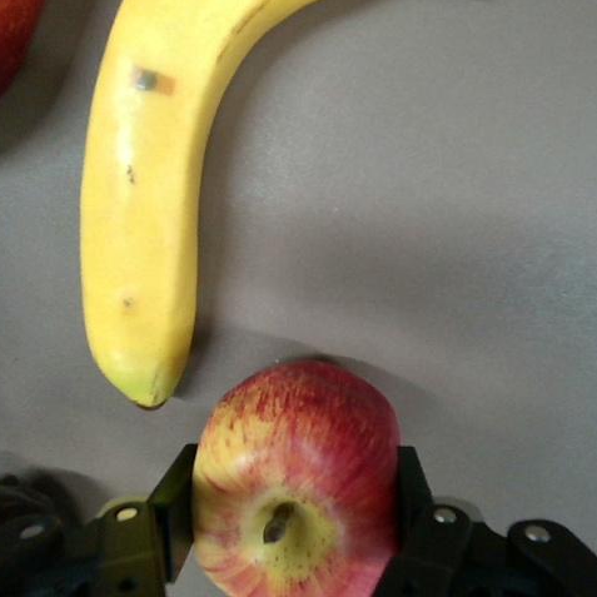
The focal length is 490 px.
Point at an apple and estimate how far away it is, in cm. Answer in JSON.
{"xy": [295, 468], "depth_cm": 12.8}
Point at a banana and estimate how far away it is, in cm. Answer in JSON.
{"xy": [177, 49], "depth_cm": 13.5}
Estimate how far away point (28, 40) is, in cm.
15.4
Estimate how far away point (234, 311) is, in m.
0.185
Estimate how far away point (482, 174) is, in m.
0.173
